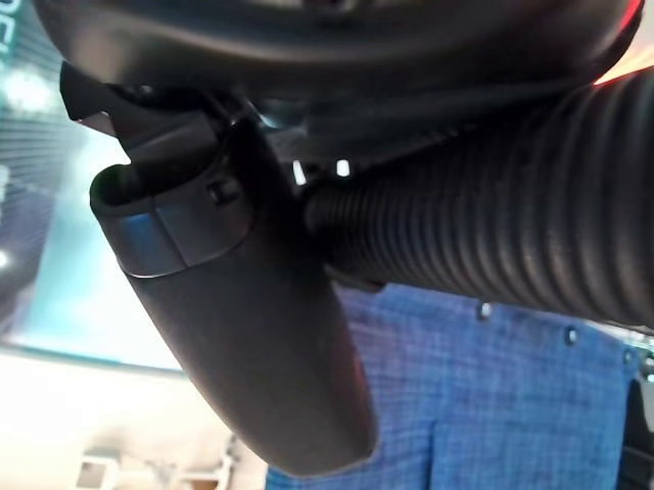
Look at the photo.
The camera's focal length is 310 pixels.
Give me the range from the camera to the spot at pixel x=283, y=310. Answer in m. Looks like 0.063 meters.
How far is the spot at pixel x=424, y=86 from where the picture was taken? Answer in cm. Somewhere near 4.8 centimeters.
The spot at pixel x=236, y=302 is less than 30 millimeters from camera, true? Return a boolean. false
